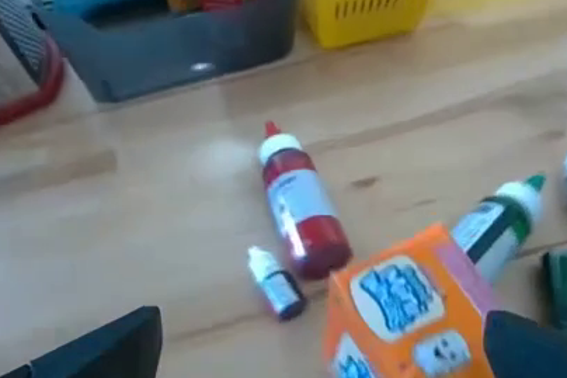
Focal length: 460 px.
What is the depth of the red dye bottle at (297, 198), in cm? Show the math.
Real size ≈ 3.3 cm
Endpoints: (271, 210), (323, 188)
Apparent size = √((323 - 271)² + (210 - 188)²) = 56 px
Depth = focal length × real size / apparent size = 460 × 3.3 / 56 = 27.1 cm
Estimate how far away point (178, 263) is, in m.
0.285
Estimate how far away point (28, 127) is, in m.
0.364
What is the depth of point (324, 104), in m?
0.354
